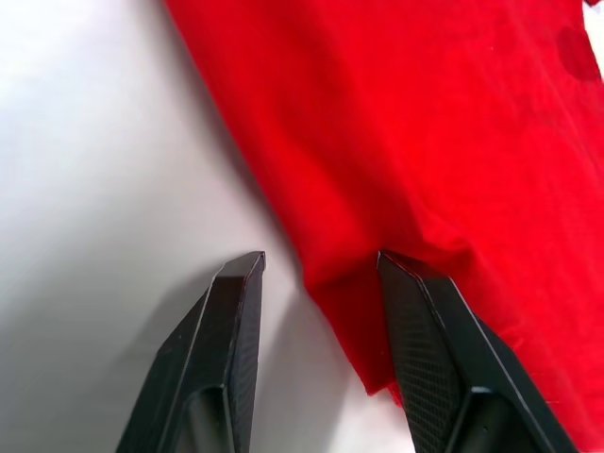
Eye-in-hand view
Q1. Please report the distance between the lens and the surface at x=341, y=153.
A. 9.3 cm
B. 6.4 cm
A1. A. 9.3 cm

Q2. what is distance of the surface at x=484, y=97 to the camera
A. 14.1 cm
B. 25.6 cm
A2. A. 14.1 cm

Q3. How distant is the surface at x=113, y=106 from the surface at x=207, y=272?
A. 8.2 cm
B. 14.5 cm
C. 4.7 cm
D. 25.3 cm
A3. C. 4.7 cm

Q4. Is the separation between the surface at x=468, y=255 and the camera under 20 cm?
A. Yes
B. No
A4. A. Yes

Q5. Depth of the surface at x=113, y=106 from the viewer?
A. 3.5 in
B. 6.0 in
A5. A. 3.5 in

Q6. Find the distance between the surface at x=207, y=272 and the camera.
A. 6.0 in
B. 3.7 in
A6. B. 3.7 in

